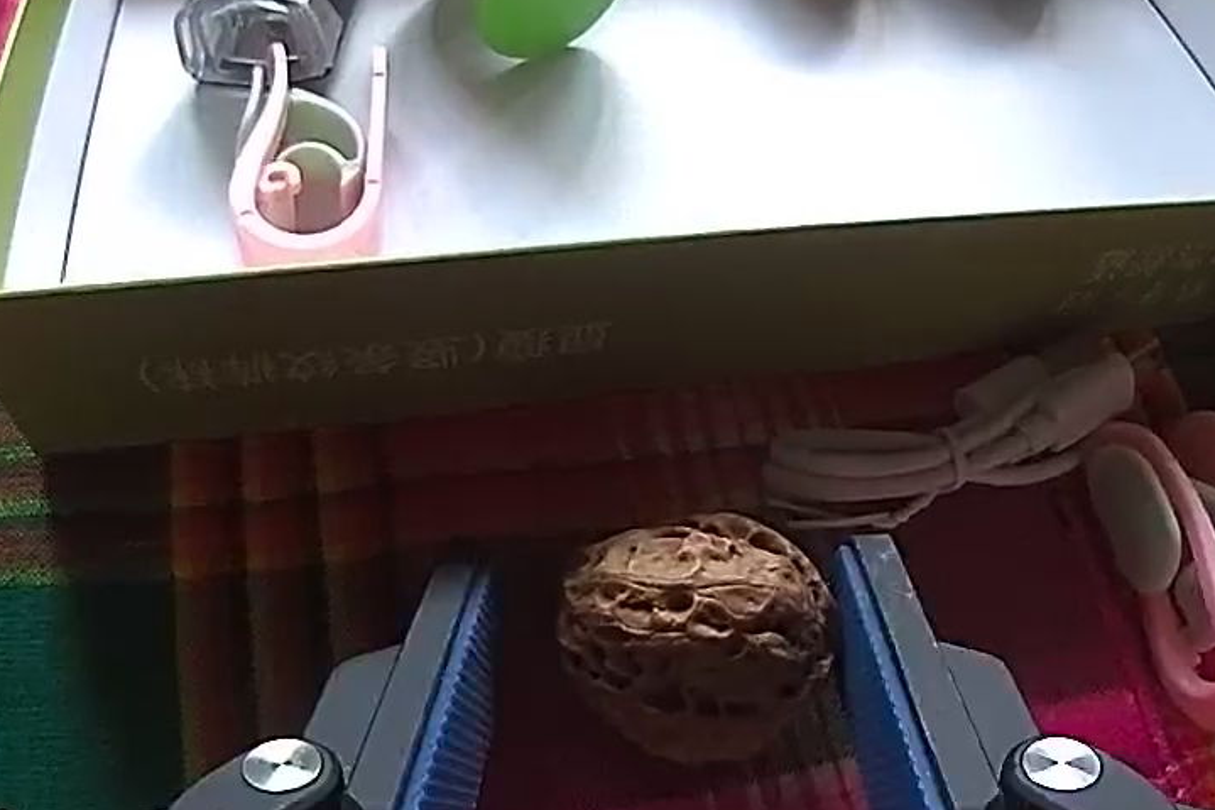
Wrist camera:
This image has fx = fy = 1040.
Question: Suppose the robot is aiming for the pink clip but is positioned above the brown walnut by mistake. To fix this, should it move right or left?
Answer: left

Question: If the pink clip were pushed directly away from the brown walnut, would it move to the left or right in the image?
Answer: left

